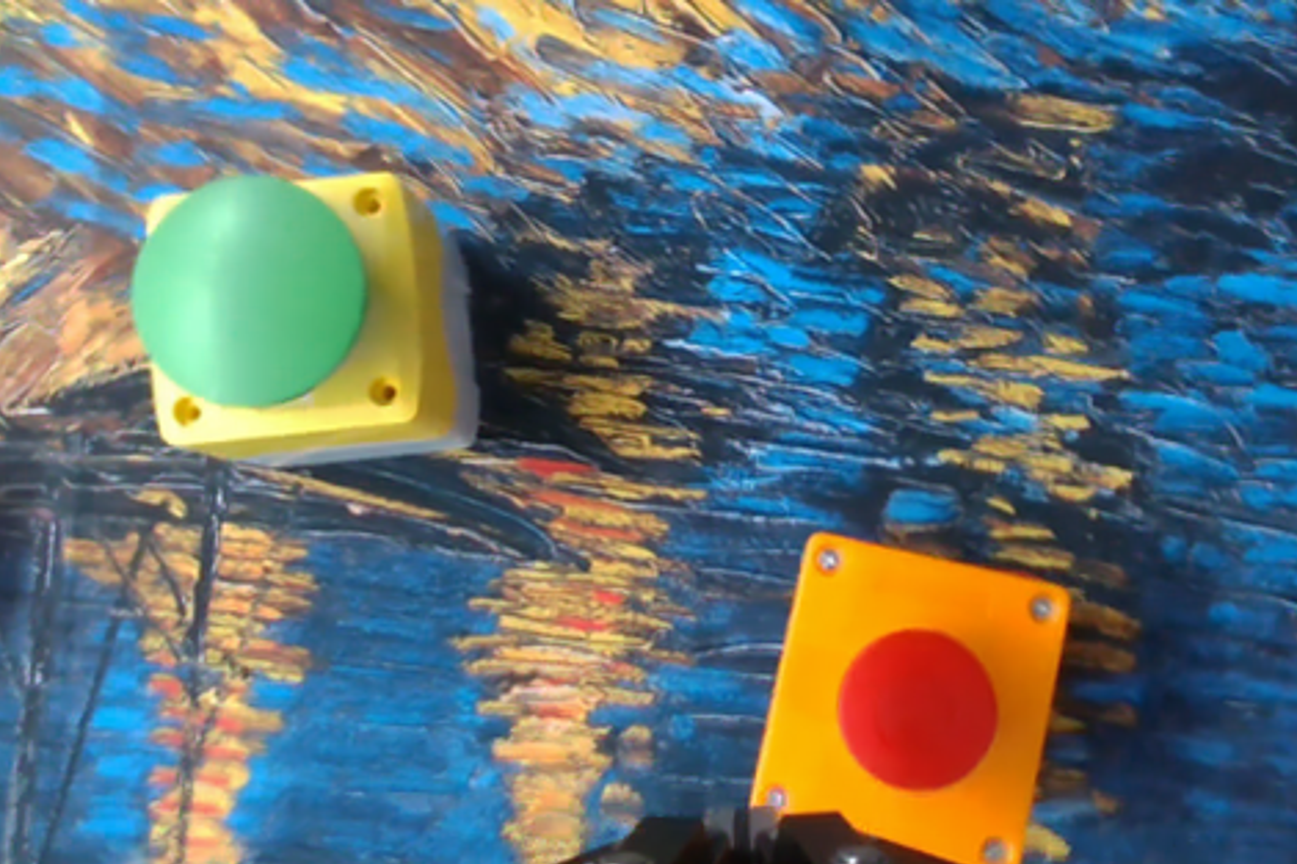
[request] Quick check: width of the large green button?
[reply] 5.9 centimetres.
